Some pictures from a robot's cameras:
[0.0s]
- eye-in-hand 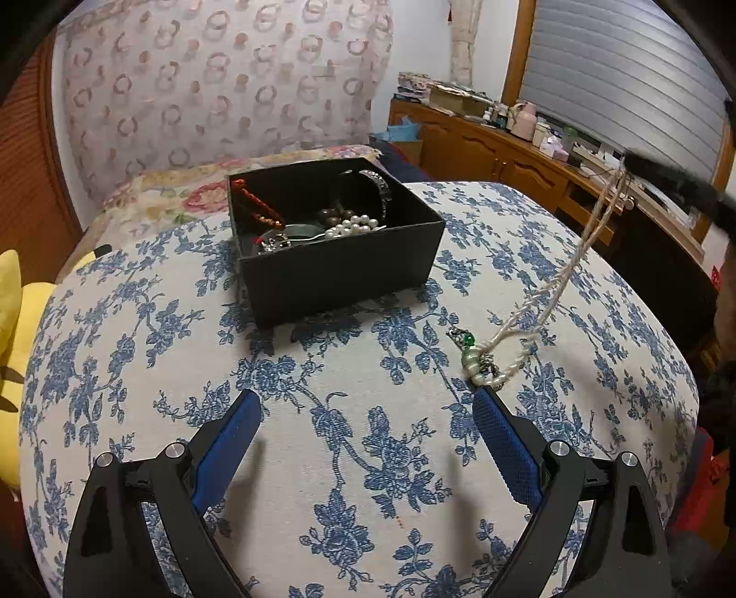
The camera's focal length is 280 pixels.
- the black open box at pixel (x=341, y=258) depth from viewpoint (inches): 6
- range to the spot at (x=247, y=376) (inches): 6
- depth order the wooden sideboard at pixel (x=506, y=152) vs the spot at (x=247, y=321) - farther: wooden sideboard at pixel (x=506, y=152)
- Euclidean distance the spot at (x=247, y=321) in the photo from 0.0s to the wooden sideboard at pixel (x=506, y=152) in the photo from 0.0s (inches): 60
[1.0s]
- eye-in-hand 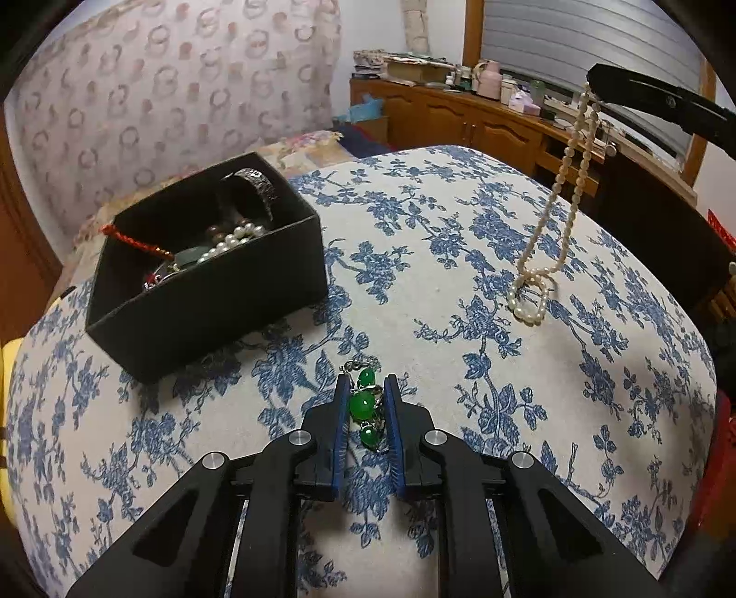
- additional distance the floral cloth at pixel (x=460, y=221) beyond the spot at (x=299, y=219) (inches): 3
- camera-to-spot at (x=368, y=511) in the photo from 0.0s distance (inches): 4
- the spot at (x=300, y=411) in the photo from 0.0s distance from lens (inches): 5
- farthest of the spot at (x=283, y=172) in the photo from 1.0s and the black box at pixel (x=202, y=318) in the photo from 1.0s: spot at (x=283, y=172) in the photo from 1.0s
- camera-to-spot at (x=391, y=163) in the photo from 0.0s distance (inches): 45
